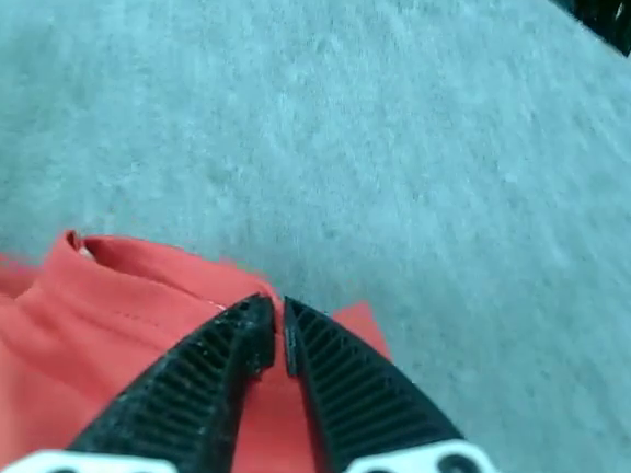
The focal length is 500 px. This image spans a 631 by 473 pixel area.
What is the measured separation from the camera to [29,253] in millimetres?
193

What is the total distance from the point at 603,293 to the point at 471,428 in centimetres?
8.5

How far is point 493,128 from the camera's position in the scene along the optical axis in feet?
0.746

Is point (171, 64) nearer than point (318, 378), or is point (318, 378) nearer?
point (318, 378)

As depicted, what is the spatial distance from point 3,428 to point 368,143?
0.167 m

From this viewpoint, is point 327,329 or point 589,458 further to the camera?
point 589,458

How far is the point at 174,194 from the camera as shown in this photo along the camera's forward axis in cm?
20.3

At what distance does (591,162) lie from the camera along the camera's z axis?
233 mm

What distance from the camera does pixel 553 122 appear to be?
232 mm

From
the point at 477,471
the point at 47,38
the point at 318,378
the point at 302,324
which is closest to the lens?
the point at 477,471

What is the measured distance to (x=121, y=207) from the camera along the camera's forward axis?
0.200 metres

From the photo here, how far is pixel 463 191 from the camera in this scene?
0.730 ft

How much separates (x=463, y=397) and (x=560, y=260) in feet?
0.246

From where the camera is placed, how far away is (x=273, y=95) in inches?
8.41

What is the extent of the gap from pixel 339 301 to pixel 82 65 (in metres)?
0.144

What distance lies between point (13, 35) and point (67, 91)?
3.2cm

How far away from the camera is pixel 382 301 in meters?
0.212

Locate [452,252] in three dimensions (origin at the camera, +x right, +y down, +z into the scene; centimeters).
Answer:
(6.0, 0.7, 21.9)

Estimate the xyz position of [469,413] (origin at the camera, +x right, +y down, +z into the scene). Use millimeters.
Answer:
(65, 75, 214)

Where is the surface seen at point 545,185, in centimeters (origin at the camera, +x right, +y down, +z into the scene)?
(10.3, -2.3, 22.8)

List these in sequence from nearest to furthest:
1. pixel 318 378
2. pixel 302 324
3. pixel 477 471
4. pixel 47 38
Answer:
pixel 477 471 → pixel 318 378 → pixel 302 324 → pixel 47 38

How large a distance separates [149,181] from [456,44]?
15.0 cm
